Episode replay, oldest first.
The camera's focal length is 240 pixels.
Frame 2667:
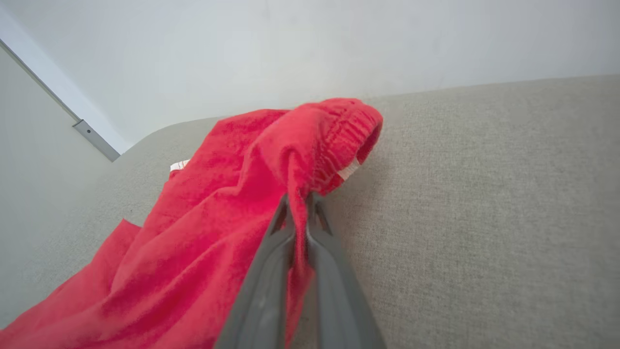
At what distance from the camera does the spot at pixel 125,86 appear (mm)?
688
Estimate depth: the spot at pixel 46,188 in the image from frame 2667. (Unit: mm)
740
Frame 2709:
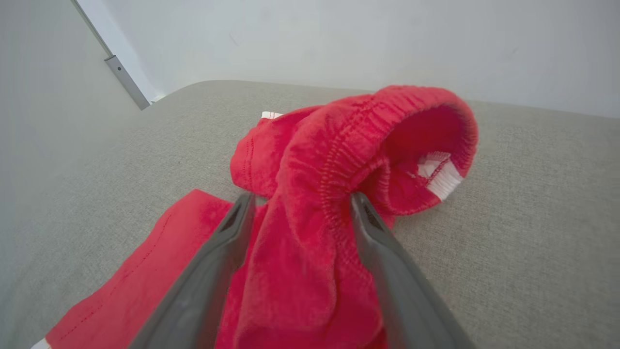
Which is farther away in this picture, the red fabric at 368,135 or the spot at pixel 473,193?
spot at pixel 473,193
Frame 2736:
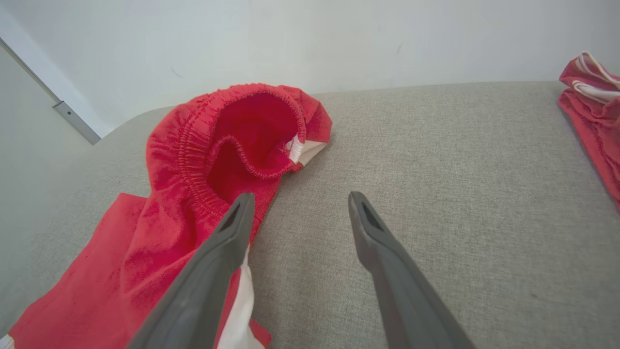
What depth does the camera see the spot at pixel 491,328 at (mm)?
106
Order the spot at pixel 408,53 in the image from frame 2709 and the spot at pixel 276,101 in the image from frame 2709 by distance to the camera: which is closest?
spot at pixel 276,101 in the image from frame 2709
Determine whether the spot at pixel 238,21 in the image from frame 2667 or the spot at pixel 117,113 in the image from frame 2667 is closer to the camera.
spot at pixel 238,21 in the image from frame 2667
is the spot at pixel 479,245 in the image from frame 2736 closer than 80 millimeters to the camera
nope
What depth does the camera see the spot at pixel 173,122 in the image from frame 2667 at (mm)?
721
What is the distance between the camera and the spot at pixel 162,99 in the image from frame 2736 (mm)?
697
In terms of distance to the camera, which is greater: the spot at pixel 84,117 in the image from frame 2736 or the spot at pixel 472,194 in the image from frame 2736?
spot at pixel 84,117 in the image from frame 2736
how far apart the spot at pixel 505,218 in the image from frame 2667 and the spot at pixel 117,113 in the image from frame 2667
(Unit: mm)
1048
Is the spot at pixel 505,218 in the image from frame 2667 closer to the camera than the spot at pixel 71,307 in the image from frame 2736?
yep
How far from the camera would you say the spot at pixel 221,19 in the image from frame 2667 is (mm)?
440
